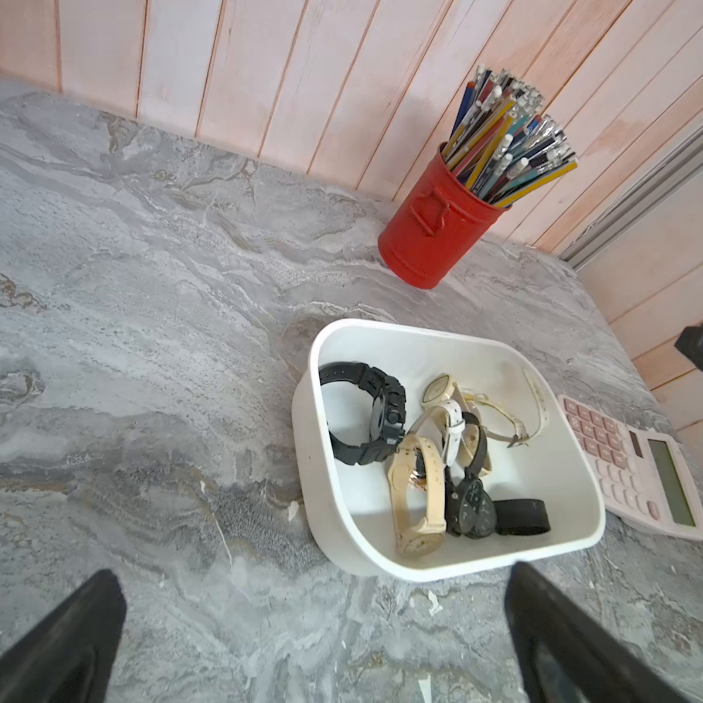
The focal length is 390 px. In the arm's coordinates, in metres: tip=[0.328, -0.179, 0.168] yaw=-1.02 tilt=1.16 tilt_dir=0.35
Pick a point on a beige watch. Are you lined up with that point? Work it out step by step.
Beige watch: pixel (419, 538)
Spot straight below the gripper: (193, 636)
Offset right in the picture ≈ 0.130 m
Offset up in the picture ≈ 0.051 m
Picture right, in the arm's axes = (cos(yaw), sin(yaw)) = (cos(-1.02), sin(-1.02)) = (0.523, -0.852)
Picture up, in the arm's axes = (-sin(yaw), cos(yaw)) = (0.852, 0.523)
Move = offset right * picture right + offset up * picture up = 0.130 * (0.523, -0.852) + 0.051 * (0.852, 0.523) = (0.111, -0.084) m
Target = tip + move = (0.328, -0.179) + (0.111, -0.084) = (0.439, -0.263) m
Length of the move = sqrt(0.111^2 + (-0.084)^2) = 0.139 m
Lined up (within 0.02 m)? 0.139 >= 0.02, so no
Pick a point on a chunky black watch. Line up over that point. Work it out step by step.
Chunky black watch: pixel (388, 416)
Spot straight below the gripper: (193, 636)
Offset right in the picture ≈ 0.102 m
Offset up in the picture ≈ 0.119 m
Picture right, in the arm's axes = (cos(yaw), sin(yaw)) = (cos(-1.02), sin(-1.02)) = (0.523, -0.852)
Picture up, in the arm's axes = (-sin(yaw), cos(yaw)) = (0.852, 0.523)
Move = offset right * picture right + offset up * picture up = 0.102 * (0.523, -0.852) + 0.119 * (0.852, 0.523) = (0.155, -0.025) m
Target = tip + move = (0.328, -0.179) + (0.155, -0.025) = (0.483, -0.204) m
Length of the move = sqrt(0.155^2 + (-0.025)^2) = 0.157 m
Already lined up (within 0.02 m)? 0.157 >= 0.02, so no
